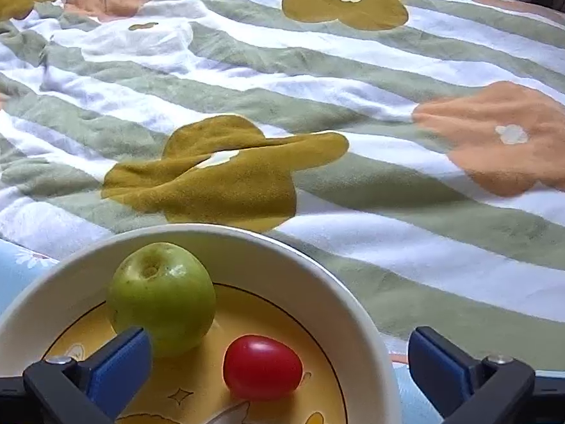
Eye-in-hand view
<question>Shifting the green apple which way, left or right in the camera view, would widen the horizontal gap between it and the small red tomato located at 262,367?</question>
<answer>left</answer>
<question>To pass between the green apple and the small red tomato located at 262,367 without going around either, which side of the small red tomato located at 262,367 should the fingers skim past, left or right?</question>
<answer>left</answer>
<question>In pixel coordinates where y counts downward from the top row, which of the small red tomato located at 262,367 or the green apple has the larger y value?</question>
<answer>the small red tomato</answer>
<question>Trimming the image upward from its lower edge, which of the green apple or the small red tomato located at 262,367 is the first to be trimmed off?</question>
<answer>the small red tomato</answer>
